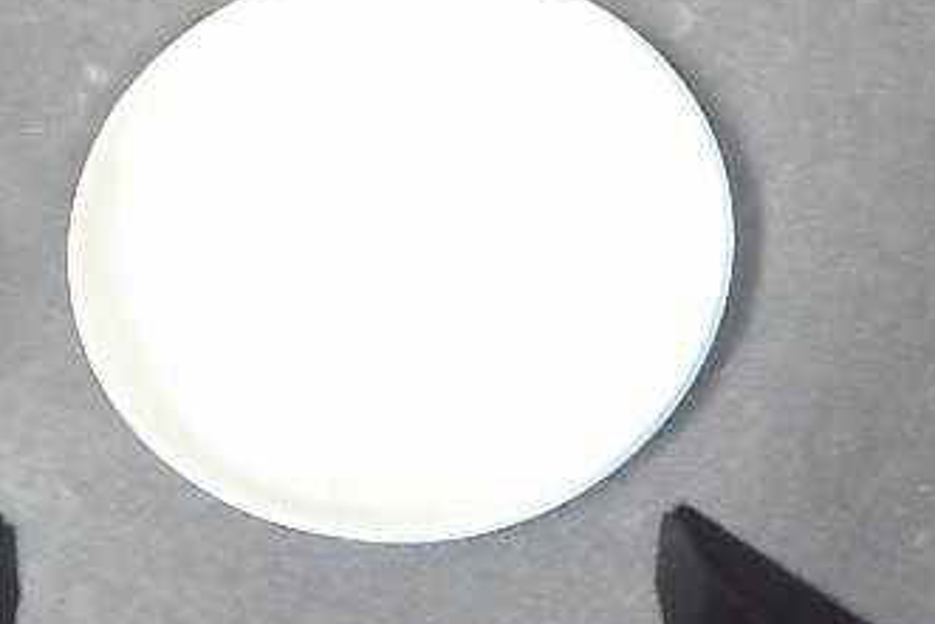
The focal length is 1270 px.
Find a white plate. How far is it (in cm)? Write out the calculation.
Location: (399, 249)
Edges: (69, 249), (735, 249)
Size in the image = 735 - 69 = 666 px
Real size: about 21.6 cm
Depth = focal length * real size / size in the image = 1270 * 21.6 / 666 = 41.2 cm
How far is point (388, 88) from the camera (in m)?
0.447
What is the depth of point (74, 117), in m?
0.471
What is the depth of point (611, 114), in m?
0.421
